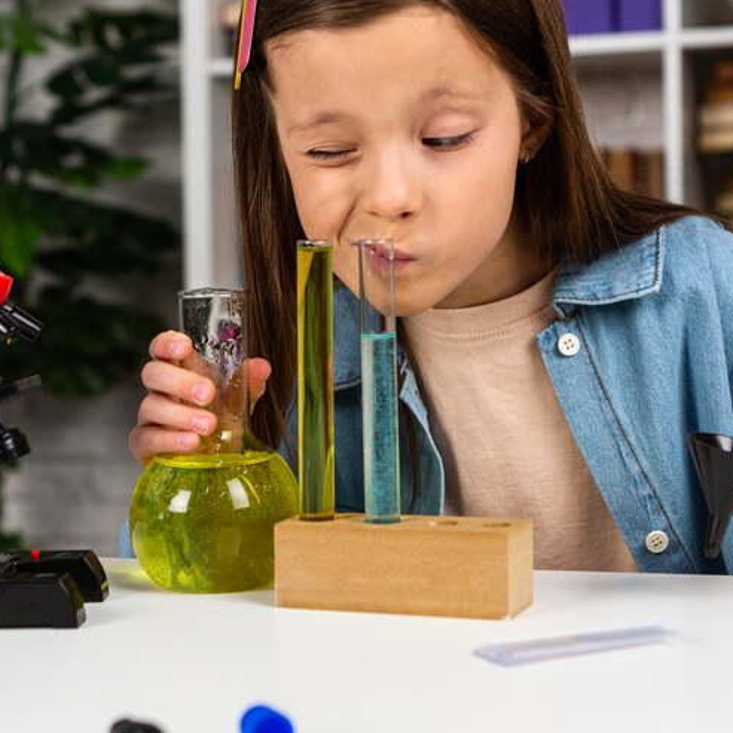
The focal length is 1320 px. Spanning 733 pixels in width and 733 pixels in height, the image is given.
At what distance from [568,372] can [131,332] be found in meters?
1.64

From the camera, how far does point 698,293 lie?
1089mm

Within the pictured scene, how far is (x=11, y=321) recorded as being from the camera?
71cm

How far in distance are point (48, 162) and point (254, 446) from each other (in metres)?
1.88

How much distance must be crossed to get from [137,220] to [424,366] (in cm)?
150

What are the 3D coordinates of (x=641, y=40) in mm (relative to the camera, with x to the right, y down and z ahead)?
(446, -528, 2132)

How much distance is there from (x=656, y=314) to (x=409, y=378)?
0.22m

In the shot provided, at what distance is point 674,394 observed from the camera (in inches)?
43.4

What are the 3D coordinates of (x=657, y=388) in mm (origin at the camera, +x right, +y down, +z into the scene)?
(242, 18, 1098)

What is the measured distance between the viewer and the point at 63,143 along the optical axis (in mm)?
2553

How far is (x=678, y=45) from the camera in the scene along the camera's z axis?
6.95 feet

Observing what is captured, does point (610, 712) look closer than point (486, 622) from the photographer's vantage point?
Yes

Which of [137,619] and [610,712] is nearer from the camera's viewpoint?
[610,712]

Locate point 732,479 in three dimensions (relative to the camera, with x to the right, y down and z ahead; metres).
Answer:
(0.21, 0.07, 0.77)

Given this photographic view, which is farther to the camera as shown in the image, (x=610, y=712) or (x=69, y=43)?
(x=69, y=43)

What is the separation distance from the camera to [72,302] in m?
2.65

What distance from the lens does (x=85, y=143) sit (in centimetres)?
256

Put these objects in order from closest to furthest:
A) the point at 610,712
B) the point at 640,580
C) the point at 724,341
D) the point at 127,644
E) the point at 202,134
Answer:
the point at 610,712
the point at 127,644
the point at 640,580
the point at 724,341
the point at 202,134

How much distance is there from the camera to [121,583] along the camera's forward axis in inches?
32.1

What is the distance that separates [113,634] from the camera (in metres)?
0.69

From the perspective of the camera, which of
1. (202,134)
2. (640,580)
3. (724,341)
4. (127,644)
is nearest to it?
(127,644)

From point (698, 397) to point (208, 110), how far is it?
1.40 meters

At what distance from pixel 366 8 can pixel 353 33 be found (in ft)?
0.07
